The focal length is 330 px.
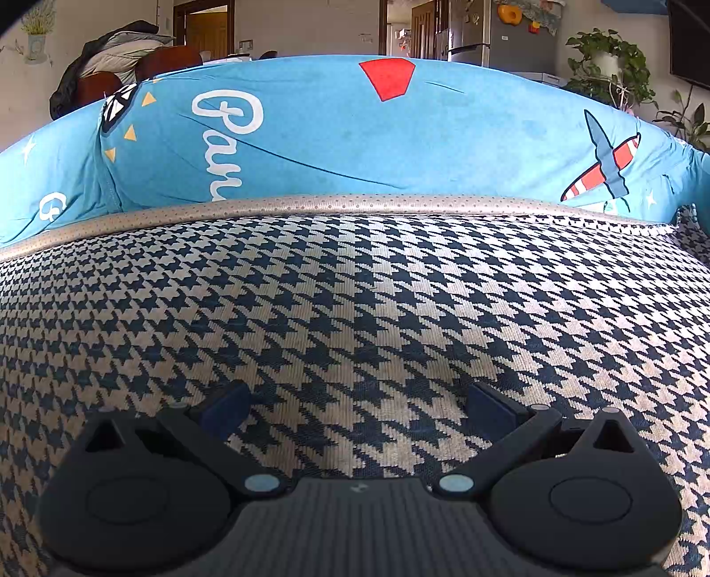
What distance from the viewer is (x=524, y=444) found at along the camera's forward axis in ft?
0.221

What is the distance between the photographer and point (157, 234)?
278mm

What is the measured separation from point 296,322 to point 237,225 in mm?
153

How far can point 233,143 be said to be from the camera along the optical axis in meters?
0.244

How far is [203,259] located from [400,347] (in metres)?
0.168

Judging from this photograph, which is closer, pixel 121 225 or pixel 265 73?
pixel 265 73

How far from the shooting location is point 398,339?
0.174m

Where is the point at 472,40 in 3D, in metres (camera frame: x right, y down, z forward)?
(0.741, -1.736, 1.520)

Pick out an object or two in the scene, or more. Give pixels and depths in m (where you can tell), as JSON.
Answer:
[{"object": "pale wall", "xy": [284, 22]}, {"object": "blue printed cover", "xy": [337, 146], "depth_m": 0.253}]

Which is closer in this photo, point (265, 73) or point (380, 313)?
point (380, 313)

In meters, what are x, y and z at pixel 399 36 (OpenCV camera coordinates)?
(0.513, -3.384, 3.070)

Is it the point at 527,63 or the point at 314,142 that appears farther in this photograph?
the point at 527,63

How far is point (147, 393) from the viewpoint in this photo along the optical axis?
14.0 centimetres

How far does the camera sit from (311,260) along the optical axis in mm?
236

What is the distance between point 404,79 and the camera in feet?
0.781

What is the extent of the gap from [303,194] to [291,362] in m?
0.162

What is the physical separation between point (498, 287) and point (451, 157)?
130 mm

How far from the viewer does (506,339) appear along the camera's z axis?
17.4cm
